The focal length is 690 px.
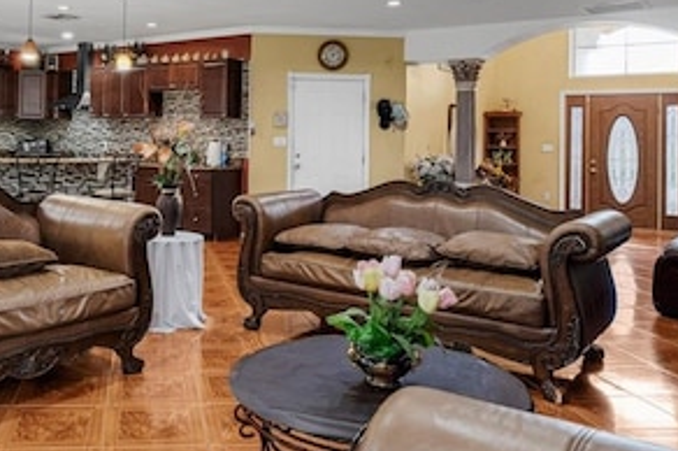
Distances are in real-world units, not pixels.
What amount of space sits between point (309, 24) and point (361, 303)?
4656mm

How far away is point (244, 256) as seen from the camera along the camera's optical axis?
439 cm

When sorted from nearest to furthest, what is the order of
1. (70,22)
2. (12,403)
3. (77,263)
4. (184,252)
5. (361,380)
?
(361,380) < (12,403) < (77,263) < (184,252) < (70,22)

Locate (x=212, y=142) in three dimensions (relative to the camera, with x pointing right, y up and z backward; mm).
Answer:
(-1560, 1008, -8321)

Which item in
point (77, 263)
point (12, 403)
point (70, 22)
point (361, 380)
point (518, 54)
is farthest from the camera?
point (518, 54)

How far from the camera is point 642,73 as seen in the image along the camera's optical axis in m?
10.7

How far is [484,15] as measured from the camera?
7281 mm

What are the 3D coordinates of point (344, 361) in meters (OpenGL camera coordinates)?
(0.00, -0.45, -2.48)

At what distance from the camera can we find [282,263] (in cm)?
427

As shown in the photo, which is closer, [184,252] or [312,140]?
[184,252]

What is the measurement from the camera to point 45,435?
2.69 m

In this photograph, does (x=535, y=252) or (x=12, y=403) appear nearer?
(x=12, y=403)

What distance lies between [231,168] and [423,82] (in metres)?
4.08

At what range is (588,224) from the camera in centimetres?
359

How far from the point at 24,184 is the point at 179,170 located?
4.00m

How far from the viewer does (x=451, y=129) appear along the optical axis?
38.1 feet

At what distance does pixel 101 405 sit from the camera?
9.92 feet

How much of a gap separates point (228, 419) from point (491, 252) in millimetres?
1689

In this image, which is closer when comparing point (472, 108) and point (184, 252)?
point (184, 252)

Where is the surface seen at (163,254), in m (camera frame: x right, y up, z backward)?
(-1.06, -0.17, -4.10)

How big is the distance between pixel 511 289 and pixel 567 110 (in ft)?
26.7

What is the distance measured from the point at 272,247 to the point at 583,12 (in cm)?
446

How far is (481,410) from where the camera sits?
1.08 m
